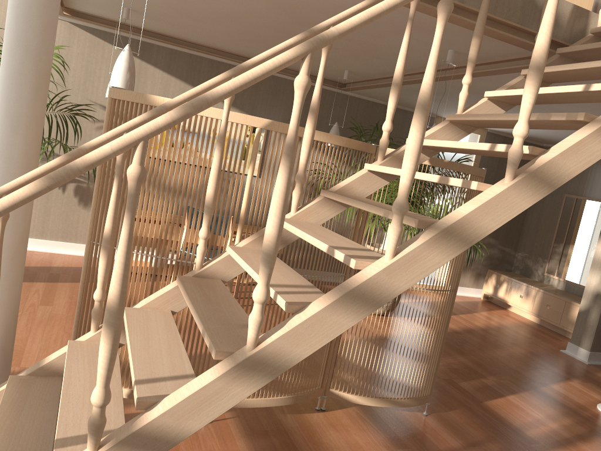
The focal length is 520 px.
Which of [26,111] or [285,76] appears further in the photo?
[285,76]

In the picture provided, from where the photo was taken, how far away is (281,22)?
402cm

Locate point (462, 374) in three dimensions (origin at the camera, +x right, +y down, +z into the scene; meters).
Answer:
(1.34, 1.24, 4.32)

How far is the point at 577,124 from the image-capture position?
6.89ft

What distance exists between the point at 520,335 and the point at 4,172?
18.3ft

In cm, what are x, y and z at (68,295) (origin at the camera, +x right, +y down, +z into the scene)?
(-193, 58, 433)

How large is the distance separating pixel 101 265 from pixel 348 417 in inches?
70.1

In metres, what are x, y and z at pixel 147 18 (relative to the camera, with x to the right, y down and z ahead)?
(-1.42, -1.93, 4.85)

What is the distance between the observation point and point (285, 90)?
6.14 metres

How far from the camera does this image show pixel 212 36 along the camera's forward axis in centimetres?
505

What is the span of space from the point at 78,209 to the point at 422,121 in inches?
189

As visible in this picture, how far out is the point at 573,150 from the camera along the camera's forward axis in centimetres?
191

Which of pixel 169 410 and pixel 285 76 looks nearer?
pixel 169 410

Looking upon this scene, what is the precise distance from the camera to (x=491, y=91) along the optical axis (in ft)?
9.12

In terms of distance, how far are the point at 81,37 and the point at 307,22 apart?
2.71 metres

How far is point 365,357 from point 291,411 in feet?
4.23

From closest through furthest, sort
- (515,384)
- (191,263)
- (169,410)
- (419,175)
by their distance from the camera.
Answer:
(169,410) < (419,175) < (191,263) < (515,384)

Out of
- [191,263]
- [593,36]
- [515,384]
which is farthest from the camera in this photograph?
[515,384]

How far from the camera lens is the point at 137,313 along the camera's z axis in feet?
7.54

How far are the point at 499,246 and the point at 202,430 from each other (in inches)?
243

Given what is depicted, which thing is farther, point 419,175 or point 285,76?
point 285,76

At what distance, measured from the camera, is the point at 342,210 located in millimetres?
2656

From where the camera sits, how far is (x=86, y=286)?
269cm
